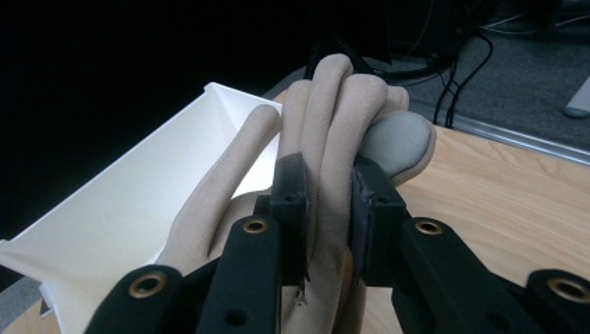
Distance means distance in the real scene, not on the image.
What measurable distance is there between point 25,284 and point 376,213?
1467 mm

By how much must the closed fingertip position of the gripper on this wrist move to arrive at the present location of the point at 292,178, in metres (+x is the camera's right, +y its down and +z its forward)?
(-0.009, -0.005, -0.026)

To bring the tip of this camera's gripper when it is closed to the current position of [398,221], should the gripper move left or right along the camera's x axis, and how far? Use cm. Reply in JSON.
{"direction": "right", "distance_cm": 1.7}

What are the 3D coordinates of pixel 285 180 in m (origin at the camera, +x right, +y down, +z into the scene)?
(-0.002, 0.004, 0.086)

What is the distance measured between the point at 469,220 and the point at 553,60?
1458 mm

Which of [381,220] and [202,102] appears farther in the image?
[202,102]

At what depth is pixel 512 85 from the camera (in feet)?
4.189

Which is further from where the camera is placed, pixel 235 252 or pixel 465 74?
pixel 465 74

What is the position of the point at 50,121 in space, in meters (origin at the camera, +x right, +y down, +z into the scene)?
(-0.571, -0.108, 0.704)

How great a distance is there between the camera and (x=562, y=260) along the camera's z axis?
266 mm

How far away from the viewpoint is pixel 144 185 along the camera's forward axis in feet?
1.196

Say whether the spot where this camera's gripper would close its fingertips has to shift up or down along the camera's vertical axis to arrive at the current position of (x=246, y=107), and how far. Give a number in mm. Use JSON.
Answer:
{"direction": "up", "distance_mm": 81}

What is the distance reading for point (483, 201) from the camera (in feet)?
1.068

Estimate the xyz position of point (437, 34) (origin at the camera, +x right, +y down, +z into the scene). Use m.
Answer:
(0.642, -0.597, 1.339)

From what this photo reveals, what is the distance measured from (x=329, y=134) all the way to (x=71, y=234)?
348mm

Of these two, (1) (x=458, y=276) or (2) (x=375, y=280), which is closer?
(1) (x=458, y=276)

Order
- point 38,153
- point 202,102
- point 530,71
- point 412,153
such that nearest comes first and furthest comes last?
point 412,153
point 202,102
point 38,153
point 530,71

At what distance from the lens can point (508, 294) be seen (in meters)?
0.051

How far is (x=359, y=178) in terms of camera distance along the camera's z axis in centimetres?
8.9

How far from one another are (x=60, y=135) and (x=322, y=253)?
0.863 metres

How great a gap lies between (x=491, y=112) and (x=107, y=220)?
1.368 meters

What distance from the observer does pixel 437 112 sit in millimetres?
1302

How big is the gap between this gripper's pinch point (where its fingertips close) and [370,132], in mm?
30

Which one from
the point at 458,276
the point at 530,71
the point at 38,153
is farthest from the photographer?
the point at 530,71

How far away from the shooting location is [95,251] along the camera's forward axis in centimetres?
34.7

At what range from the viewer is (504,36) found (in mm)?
1505

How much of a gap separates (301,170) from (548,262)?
0.300 metres
